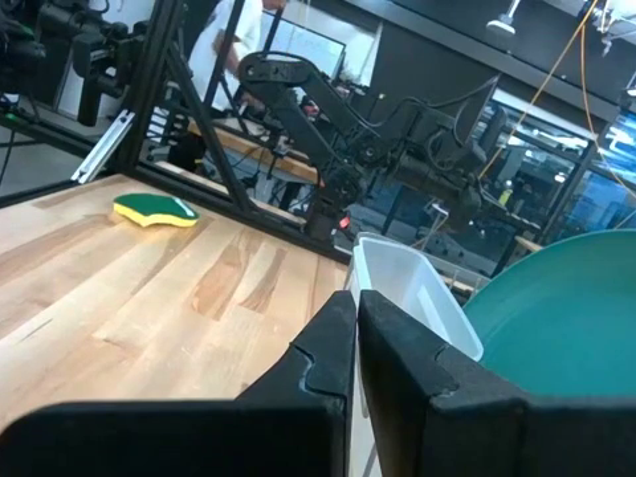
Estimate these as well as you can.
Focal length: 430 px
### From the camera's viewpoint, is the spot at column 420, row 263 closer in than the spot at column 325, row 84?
yes

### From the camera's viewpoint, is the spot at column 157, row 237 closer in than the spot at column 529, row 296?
no

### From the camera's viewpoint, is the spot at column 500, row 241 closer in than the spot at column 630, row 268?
no

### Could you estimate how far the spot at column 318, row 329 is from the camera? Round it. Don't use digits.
eight centimetres

